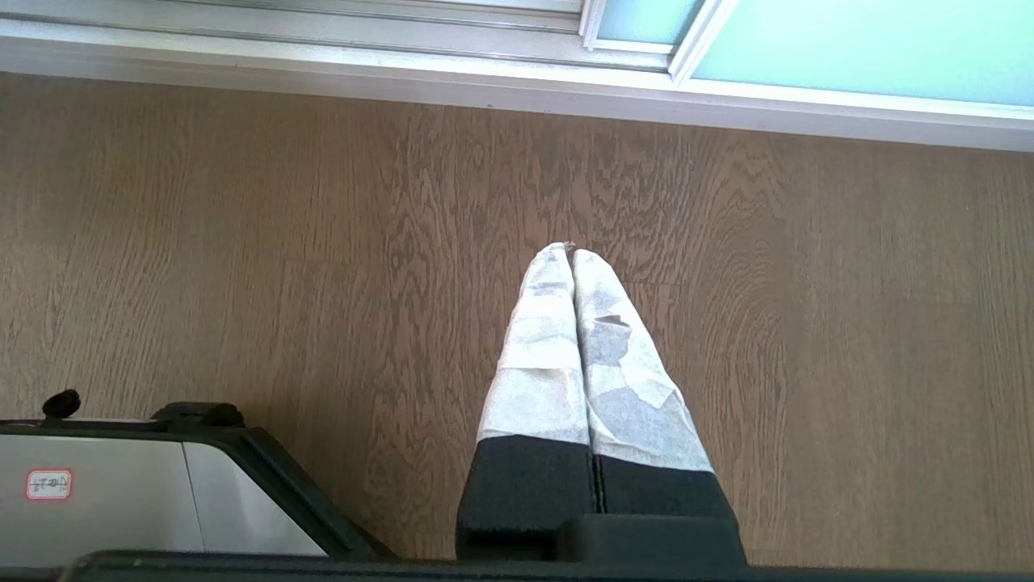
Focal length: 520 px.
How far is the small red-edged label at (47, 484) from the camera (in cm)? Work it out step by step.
True size ≈ 3.3 cm
Opposite edges: (26, 484), (72, 484)
Size in pixels = 72 - 26 = 46 px
Distance = focal length · true size / size in pixels = 520 · 3.3 / 46 = 37.3 cm
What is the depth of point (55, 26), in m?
0.589
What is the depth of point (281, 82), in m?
0.645
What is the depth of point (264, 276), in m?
0.641
